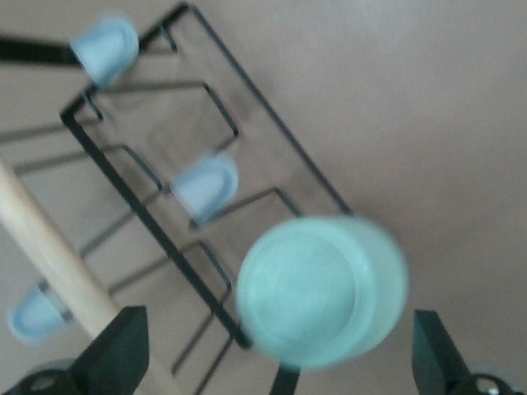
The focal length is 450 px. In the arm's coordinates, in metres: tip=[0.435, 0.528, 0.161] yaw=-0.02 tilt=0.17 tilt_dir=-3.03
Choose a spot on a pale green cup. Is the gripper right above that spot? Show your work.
Pale green cup: pixel (321, 287)
Spot straight below the gripper: (310, 263)
Offset right in the picture ≈ 0.006 m
Offset up in the picture ≈ -0.011 m
Picture right, in the arm's axes = (cos(yaw), sin(yaw)) = (cos(-0.02), sin(-0.02)) = (1.000, -0.020)
Picture up, in the arm's axes = (-sin(yaw), cos(yaw)) = (0.020, 1.000)
Move = offset right · picture right + offset up · picture up = 0.006 · (1.000, -0.020) + (-0.011) · (0.020, 1.000) = (0.006, -0.011) m
Goal = tip + move = (0.435, 0.528) + (0.006, -0.011) = (0.441, 0.517) m
Length of the move = √(0.006² + (-0.011)²) = 0.013 m
Lined up (within 0.02 m)? 0.013 < 0.02, so yes
